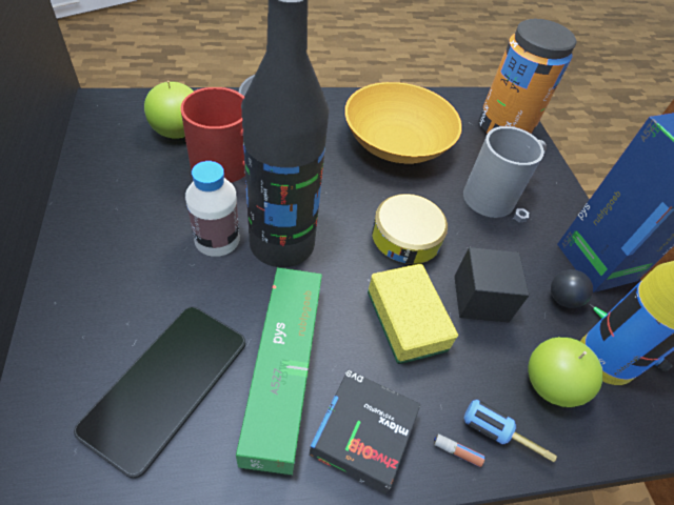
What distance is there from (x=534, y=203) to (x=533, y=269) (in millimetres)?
115

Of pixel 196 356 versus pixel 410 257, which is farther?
pixel 410 257

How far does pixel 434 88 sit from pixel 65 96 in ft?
1.776

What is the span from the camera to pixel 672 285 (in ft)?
1.343

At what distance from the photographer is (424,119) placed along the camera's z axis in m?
0.725

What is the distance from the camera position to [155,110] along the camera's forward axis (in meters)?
0.618

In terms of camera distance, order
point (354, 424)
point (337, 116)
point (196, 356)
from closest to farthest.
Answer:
point (354, 424), point (196, 356), point (337, 116)

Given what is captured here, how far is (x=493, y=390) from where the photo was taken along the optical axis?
48.9cm

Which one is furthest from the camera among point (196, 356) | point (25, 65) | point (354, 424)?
point (25, 65)

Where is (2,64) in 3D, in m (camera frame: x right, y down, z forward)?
(-0.329, -0.185, 0.487)

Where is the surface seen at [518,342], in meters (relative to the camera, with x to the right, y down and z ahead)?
(0.193, 0.096, 0.526)

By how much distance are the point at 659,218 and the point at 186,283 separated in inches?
18.83

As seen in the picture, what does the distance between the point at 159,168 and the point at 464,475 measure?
1.617ft

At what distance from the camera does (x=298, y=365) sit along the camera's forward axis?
0.445m

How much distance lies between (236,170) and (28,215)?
230 millimetres

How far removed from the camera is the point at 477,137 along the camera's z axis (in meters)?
0.736

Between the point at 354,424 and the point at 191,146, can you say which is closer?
the point at 354,424

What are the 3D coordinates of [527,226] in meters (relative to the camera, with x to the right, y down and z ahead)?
(0.243, -0.033, 0.633)

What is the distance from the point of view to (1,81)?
48.3 centimetres

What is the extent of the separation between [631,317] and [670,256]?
632mm

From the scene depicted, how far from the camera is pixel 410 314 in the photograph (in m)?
0.494

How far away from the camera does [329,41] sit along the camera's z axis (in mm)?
2018
